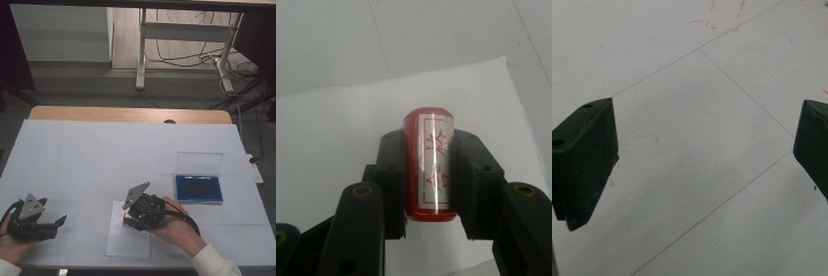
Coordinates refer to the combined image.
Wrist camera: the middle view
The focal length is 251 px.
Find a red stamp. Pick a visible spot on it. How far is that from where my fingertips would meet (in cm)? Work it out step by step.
Where the fingertips would meet: at (425, 152), depth ≈ 11.2 cm
Red stamp: at (428, 162), depth ≈ 9.1 cm
Forward = object depth − fingertip depth = 9.1 − 11.2 = -2.1 cm
Right of the fingertips ≈ -0.1 cm
Down from the fingertips ≈ 0.3 cm
Distance = √(forward² + right² + down²) = √((-2.1)² + (-0.1)² + 0.3²) = 2.1 cm
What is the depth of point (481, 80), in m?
0.146
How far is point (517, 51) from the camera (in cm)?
15.4
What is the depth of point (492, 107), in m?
0.142
